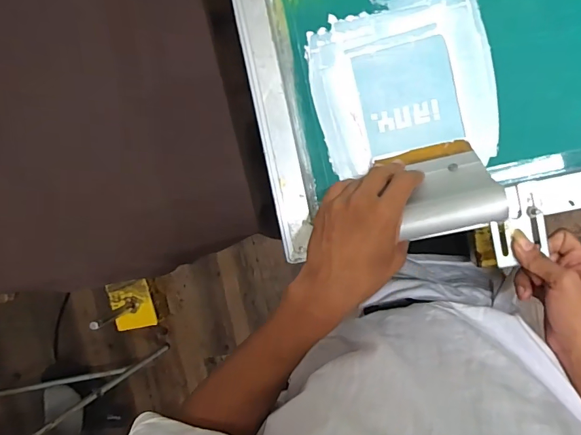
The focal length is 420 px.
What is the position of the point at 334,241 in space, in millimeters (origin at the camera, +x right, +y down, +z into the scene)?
(36, 19, 331)

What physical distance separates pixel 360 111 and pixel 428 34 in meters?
0.10

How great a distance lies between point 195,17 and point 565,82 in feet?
1.43

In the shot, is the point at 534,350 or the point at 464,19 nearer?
the point at 534,350

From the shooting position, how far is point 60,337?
1.60 meters

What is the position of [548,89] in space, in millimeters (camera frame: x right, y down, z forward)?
(266, -131, 413)

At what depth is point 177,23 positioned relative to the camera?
1.770 feet

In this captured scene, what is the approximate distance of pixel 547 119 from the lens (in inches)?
16.34

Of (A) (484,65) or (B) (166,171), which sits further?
(B) (166,171)

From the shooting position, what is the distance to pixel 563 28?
408 millimetres

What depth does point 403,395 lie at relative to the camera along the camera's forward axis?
26.9 centimetres

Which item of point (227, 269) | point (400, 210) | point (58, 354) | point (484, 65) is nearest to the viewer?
point (400, 210)

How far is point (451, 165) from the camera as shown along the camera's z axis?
38.7 centimetres

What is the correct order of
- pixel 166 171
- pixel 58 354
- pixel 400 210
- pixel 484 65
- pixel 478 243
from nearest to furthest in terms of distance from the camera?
pixel 400 210, pixel 484 65, pixel 478 243, pixel 166 171, pixel 58 354

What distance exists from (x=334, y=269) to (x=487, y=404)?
141 millimetres

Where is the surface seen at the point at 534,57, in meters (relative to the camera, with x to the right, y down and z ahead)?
(0.252, -0.165, 0.415)

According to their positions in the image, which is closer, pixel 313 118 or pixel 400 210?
pixel 400 210

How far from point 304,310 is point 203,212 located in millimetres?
330

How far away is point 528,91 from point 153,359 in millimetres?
1439

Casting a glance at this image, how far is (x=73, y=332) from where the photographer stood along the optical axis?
1625mm

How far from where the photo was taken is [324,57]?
460 millimetres

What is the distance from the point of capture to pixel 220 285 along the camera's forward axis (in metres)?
1.46

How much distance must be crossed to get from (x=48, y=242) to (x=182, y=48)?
1.262 feet
